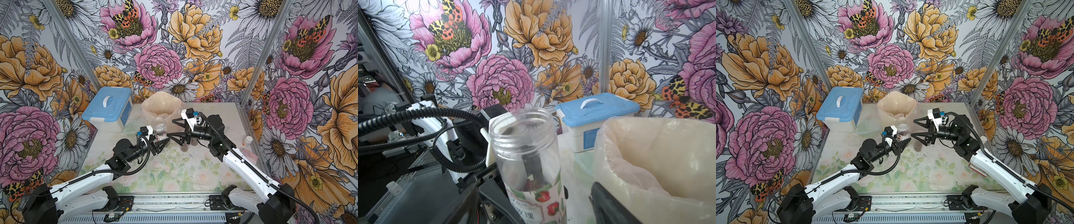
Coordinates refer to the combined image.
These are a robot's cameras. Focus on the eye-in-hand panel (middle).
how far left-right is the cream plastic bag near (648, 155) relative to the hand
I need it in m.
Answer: 0.298 m to the right
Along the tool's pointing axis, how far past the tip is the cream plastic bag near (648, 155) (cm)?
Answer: 19.1 cm
